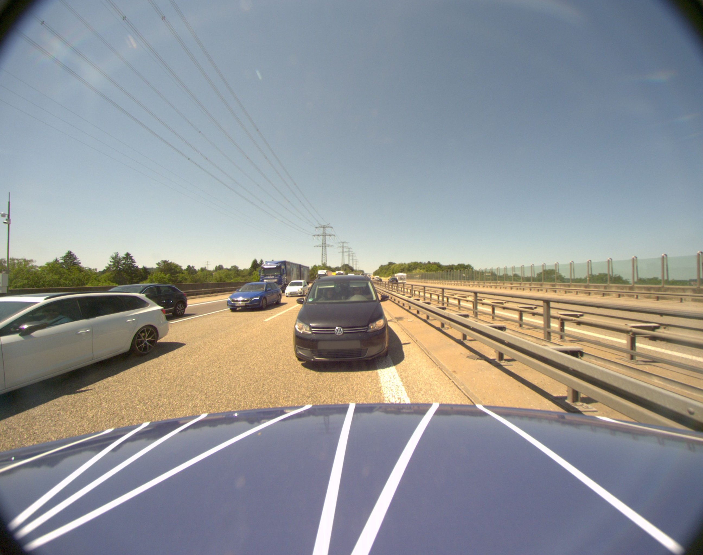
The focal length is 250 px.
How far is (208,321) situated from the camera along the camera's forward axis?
34.1ft

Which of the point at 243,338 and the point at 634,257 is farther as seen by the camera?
the point at 634,257

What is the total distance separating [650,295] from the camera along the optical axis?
1884 cm

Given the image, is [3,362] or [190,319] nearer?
[3,362]

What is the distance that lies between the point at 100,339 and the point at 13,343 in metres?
1.16

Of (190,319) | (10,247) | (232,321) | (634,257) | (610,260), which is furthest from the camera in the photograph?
(610,260)

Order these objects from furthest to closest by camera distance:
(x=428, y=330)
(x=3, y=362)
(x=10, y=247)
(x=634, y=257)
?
1. (x=634, y=257)
2. (x=10, y=247)
3. (x=428, y=330)
4. (x=3, y=362)

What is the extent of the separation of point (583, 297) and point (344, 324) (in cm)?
2973

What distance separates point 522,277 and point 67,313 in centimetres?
4232

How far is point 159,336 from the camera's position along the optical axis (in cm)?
573

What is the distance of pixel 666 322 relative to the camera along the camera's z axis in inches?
386

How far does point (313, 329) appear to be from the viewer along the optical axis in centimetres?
407

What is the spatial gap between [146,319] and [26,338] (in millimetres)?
2177

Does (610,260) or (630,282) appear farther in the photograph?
(610,260)

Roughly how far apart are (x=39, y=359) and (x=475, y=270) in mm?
53990

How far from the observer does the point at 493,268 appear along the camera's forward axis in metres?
42.9

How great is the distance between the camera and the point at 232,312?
41.6 feet

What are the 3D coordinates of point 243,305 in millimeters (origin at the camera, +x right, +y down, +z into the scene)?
(-5300, 1238, 11961)

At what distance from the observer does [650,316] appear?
454 inches

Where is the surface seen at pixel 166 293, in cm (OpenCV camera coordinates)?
(-804, 55, 1063)

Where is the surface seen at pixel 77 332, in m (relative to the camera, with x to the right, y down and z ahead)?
(-4.56, 0.86, 4.08)

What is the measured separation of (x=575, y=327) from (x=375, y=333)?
13.3ft

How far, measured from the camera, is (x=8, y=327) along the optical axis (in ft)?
11.0
